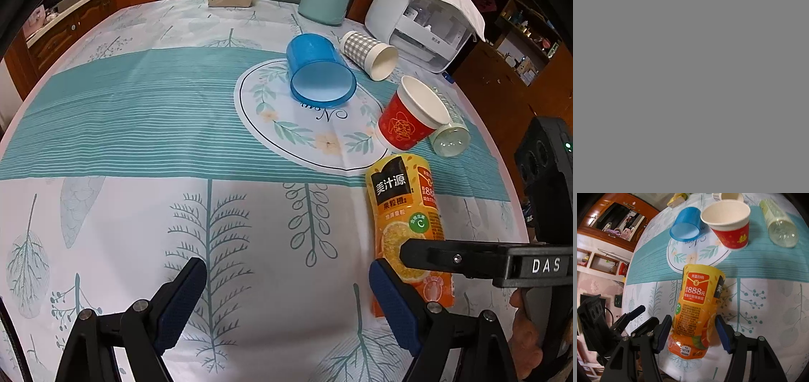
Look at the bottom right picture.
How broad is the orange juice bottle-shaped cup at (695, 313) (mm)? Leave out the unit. 49
